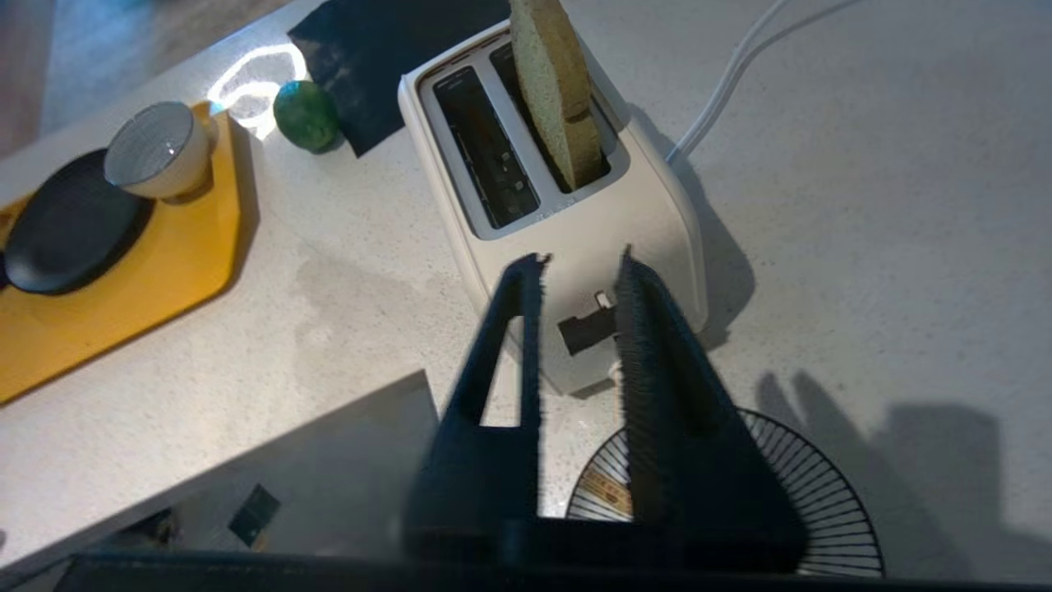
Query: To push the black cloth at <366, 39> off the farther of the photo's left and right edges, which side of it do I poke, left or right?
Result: left
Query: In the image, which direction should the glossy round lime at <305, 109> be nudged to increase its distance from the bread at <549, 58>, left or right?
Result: left
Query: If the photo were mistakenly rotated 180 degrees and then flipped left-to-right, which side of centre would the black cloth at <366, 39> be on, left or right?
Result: left
